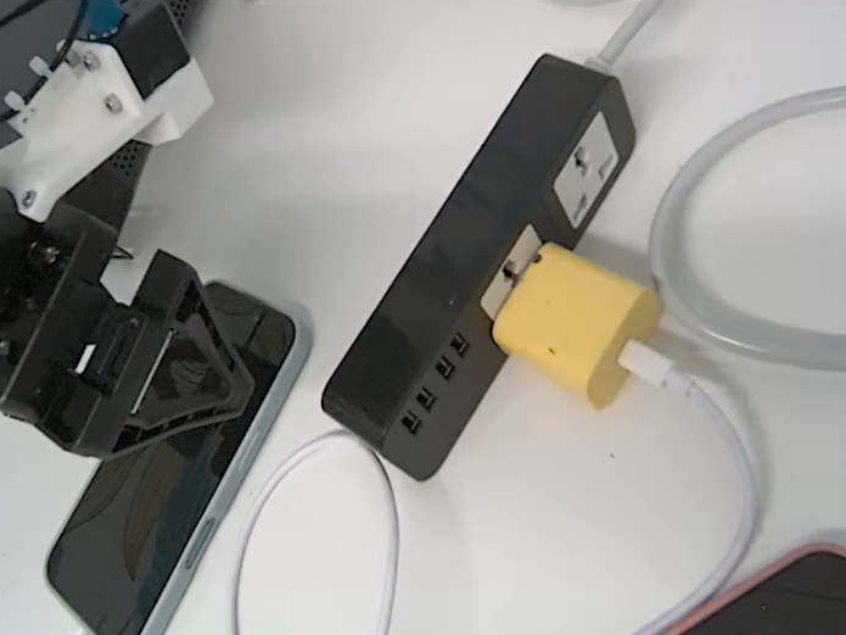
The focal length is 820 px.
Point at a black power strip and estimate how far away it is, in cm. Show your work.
Position in the image: (424, 358)
Edge pixels: (371, 444), (600, 72)
Apparent size = √((600 − 371)² + (444 − 72)²) = 437 px
Physical size ≈ 15.3 cm
Distance = focal length × physical size / apparent size = 820 × 15.3 / 437 = 28.7 cm
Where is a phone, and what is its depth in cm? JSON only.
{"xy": [132, 541], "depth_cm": 35.5}
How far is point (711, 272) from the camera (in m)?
0.303
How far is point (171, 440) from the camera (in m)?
0.369
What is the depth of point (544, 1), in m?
0.402
